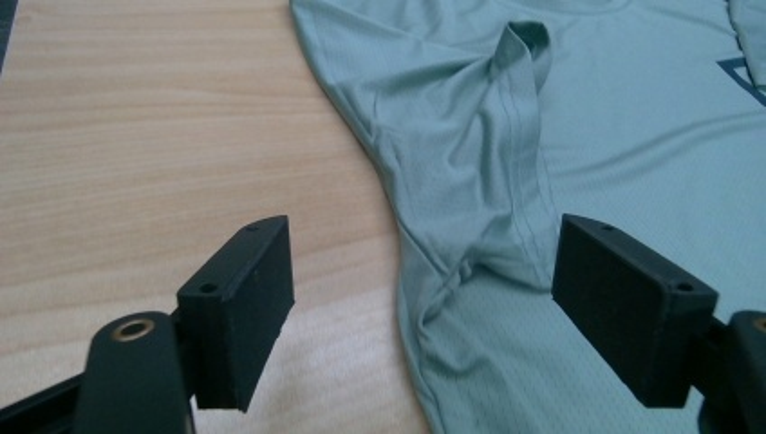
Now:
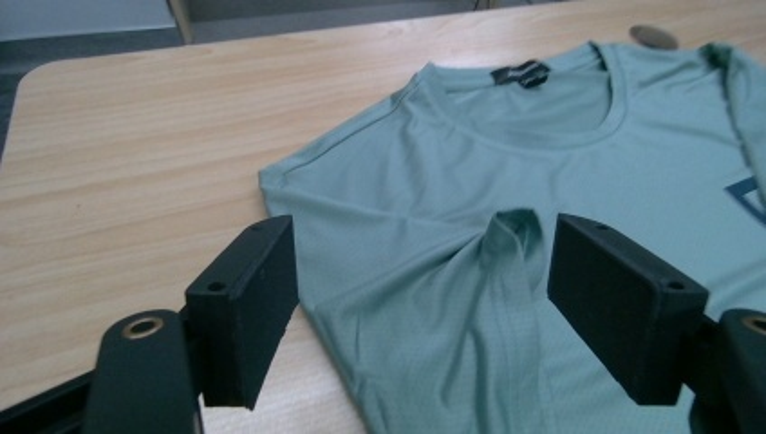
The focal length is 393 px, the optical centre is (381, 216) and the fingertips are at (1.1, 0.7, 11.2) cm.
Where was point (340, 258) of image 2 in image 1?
[359, 56]
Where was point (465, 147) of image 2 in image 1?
[479, 1]
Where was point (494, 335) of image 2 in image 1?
[500, 113]
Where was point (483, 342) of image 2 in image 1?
[489, 120]
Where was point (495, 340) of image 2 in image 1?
[501, 118]
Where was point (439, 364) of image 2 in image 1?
[448, 140]
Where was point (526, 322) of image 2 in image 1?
[530, 108]
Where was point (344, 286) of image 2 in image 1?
[363, 72]
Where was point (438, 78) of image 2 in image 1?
out of view
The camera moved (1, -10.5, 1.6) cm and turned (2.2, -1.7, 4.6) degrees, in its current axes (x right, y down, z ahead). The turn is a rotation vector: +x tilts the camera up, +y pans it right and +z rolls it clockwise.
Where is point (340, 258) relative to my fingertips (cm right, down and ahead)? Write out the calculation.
In image 1: (359, 56)
Lens distortion: small
Without the rotation = (359, 56) rotated by (-2.2, 1.7, -4.6) degrees = (359, 75)
Disparity in y = 75 - 258 = -183 px
Pixels from centre = 75 - 216 = -141 px
Depth = (focal length * move down - pixels from centre * move ahead) / disparity = (393 * (-10.5) - (-141) * 1.6) / (-183) = (-4126.5 - (-225.6)) / (-183) = -3900.9 / (-183) = 21.3 cm
Right of the camera = (x - centre x) * depth / focal length = (340 - 381) * 21.3 / 393 = -2.2 cm
Down from the camera = (y - centre y) * depth / focal length = (258 - 216) * 21.3 / 393 = 2.3 cm
From the fingertips = (right, down, depth) - fingertips = (-2.2, 2.3, 21.3) - (1.1, 0.7, 11.2) = (-3.3, 1.6, 10.1) cm
If I closed now, would that point be between the fingertips? no
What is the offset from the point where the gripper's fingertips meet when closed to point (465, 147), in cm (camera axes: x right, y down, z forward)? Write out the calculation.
In image 1: (479, 1)
Lens distortion: small
Without the rotation = (479, 1) rotated by (-2.2, 1.7, -4.6) degrees = (473, 11)
Disparity in y = 11 - 147 = -136 px
Pixels from centre = 11 - 216 = -205 px
Depth = (focal length * move down - pixels from centre * move ahead) / disparity = (393 * (-10.5) - (-205) * 1.6) / (-136) = (-4126.5 - (-328)) / (-136) = -3798.5 / (-136) = 27.9 cm
Right of the camera = (x - centre x) * depth / focal length = (465 - 381) * 27.9 / 393 = 6.0 cm
Down from the camera = (y - centre y) * depth / focal length = (147 - 216) * 27.9 / 393 = -4.9 cm
From the fingertips = (right, down, depth) - fingertips = (6.0, -4.9, 27.9) - (1.1, 0.7, 11.2) = (4.9, -5.6, 16.7) cm
If I closed now, would that point be between the fingertips? no
